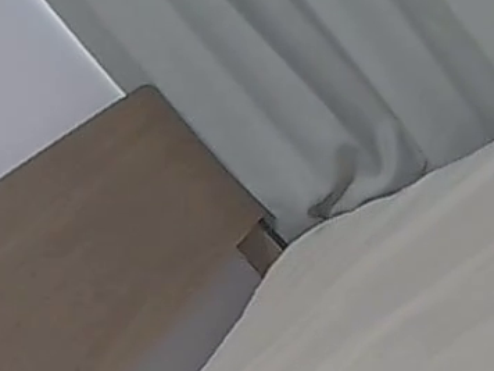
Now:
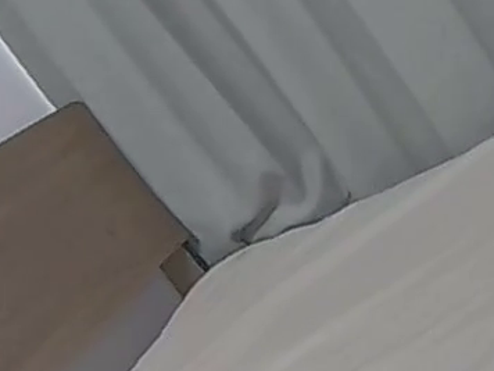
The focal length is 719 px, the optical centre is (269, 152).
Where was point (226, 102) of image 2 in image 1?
[298, 76]
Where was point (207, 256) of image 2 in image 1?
[284, 233]
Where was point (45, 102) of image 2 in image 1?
[114, 87]
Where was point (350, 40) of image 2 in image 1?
[422, 8]
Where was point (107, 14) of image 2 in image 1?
out of view
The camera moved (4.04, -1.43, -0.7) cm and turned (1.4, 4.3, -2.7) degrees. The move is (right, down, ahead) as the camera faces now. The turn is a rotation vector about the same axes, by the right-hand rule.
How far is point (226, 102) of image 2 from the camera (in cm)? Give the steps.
In image 1: (298, 76)
Lens distortion: small
Corrected for the turn = (298, 76) rotated by (-1.4, -4.3, 2.7) degrees = (247, 94)
Parallax in x = 247 - 226 = 21 px
Pixels from centre = 247 - 269 = -22 px
Depth = (focal length * move right - pixels from centre * move ahead) / parallax = (719 * 4.04 - (-22) * (-0.7)) / 21 = (2904.76 - 15.4) / 21 = 2889.36 / 21 = 137.6 cm
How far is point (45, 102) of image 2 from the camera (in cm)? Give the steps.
In image 1: (114, 87)
Lens distortion: too large to triangulate
Depth ~ 156.0 cm
